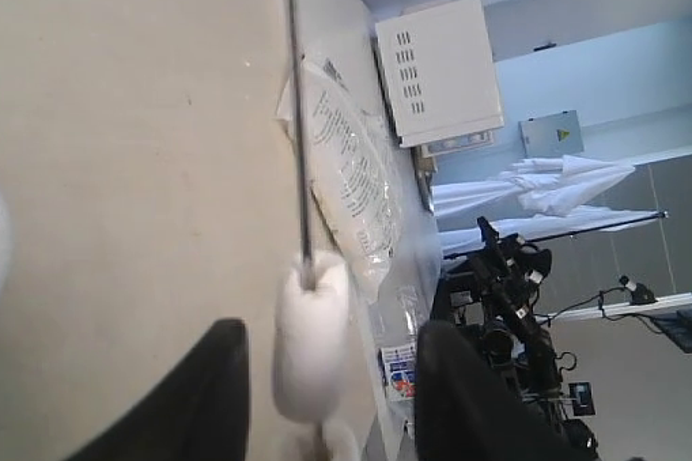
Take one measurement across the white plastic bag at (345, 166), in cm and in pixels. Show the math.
True span ≈ 25.3 cm
Endpoints: (302, 70), (390, 264)
Span in pixels = √((390 - 302)² + (264 - 70)²) = 213 px
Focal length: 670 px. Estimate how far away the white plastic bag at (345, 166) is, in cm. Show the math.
Depth = focal length · true span / span in pixels = 670 · 25.3 / 213 = 79.6 cm
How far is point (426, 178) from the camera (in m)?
2.030
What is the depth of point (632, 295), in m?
1.651
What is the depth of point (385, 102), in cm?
153.1
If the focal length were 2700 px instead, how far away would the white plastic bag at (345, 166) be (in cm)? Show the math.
Depth = focal length · true span / span in pixels = 2700 · 25.3 / 213 = 320.7 cm
